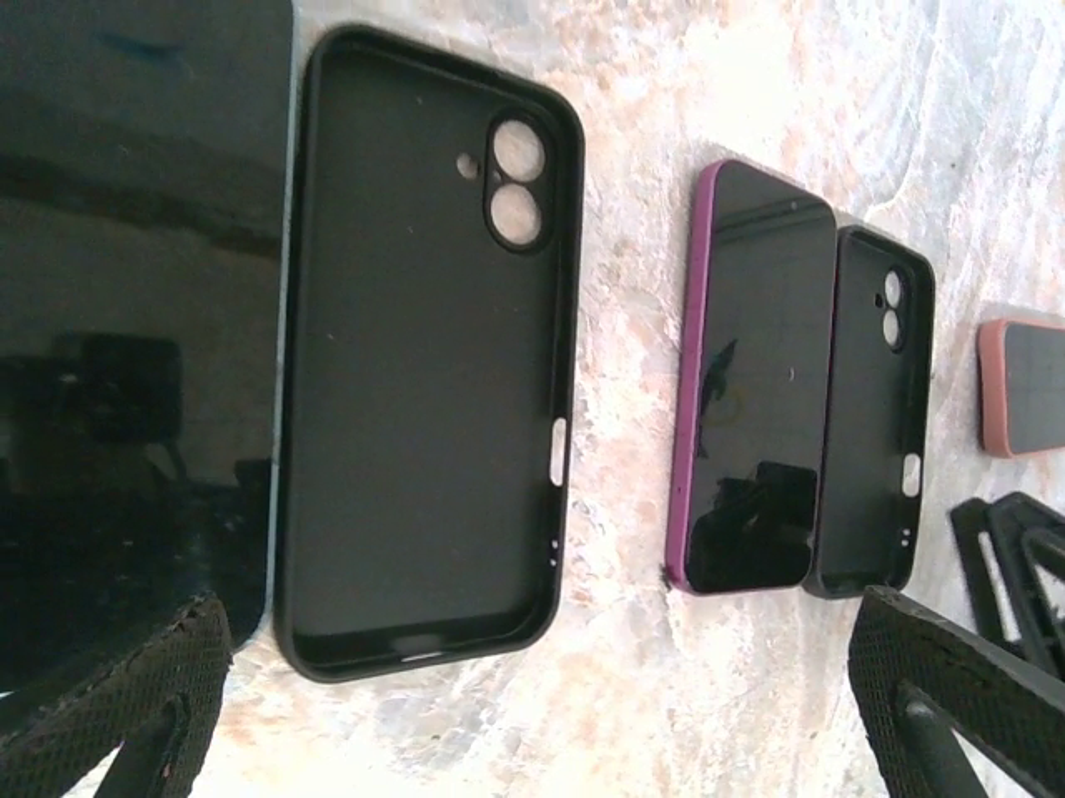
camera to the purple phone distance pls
0.228 meters
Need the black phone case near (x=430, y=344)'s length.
0.151 meters
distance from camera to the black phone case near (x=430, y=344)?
0.163 meters
